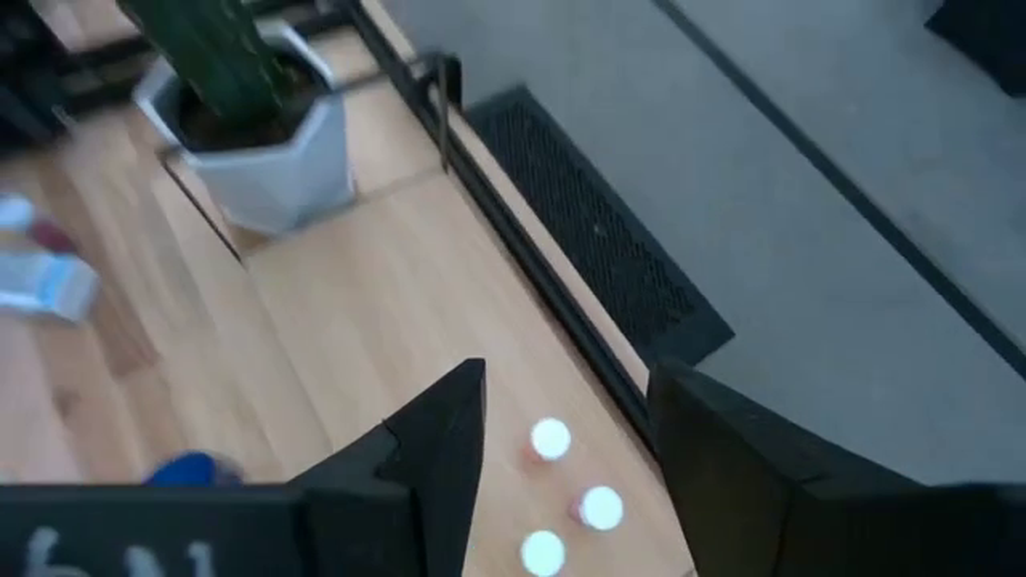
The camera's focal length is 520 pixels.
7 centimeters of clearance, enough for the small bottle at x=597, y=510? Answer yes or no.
yes

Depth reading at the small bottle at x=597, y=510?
33.1 centimeters

